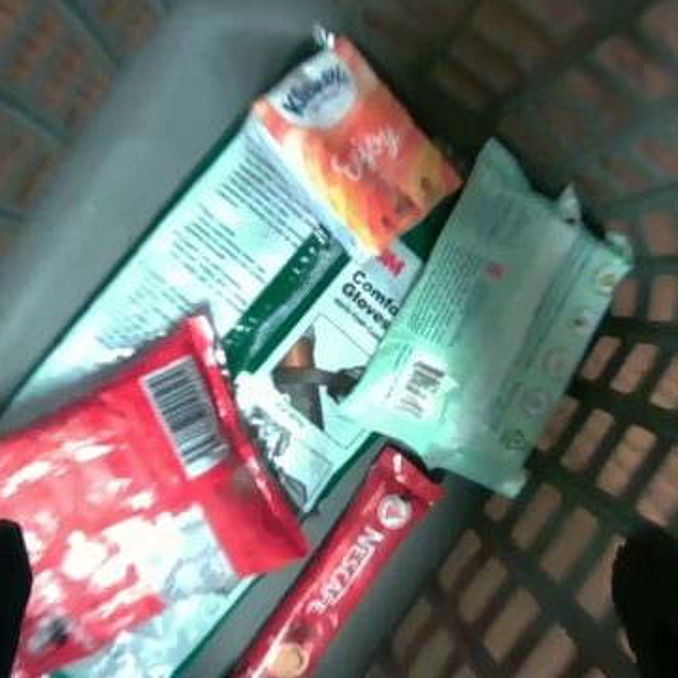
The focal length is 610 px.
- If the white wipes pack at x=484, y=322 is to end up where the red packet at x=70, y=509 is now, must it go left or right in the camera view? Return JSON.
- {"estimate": "left"}
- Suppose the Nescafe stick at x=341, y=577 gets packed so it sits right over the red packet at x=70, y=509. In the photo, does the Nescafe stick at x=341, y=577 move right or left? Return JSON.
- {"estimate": "left"}
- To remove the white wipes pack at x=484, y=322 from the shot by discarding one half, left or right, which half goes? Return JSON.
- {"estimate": "right"}
